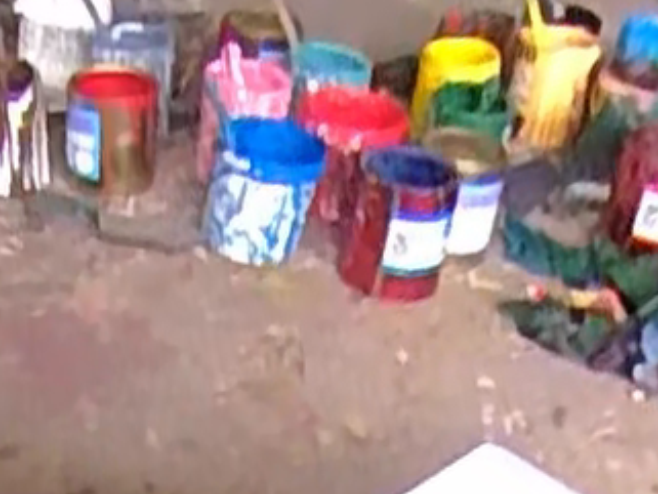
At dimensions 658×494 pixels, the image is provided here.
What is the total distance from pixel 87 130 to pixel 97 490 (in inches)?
23.52

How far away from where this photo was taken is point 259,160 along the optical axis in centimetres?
145.4

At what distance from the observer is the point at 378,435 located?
4.296ft

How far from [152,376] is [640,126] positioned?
67.8 centimetres

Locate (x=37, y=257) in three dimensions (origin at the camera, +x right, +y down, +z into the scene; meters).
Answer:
(-0.304, 0.010, 1.443)

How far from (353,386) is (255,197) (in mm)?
240

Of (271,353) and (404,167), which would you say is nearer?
(271,353)

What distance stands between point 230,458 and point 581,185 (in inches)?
23.67

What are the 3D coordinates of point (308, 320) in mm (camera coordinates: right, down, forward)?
(-21, 72, 1367)

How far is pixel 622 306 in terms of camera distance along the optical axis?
1.531 metres

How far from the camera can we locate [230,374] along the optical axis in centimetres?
130.4

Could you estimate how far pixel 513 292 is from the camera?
153.3 centimetres

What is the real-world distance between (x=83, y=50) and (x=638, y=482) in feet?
2.621

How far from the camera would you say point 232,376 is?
4.279 feet

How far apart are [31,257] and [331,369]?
1.137 feet

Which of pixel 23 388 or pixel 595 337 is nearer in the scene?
pixel 23 388

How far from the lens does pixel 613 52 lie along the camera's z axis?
1841mm

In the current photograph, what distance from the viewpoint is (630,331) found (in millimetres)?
1433

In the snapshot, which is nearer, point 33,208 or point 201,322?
point 201,322

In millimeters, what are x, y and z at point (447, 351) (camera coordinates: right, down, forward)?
(117, 106, 1426)

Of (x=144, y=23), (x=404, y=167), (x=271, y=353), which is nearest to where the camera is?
(x=271, y=353)

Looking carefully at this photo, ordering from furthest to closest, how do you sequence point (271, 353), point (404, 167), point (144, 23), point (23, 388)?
point (144, 23) > point (404, 167) > point (271, 353) > point (23, 388)

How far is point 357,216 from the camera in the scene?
4.526 ft
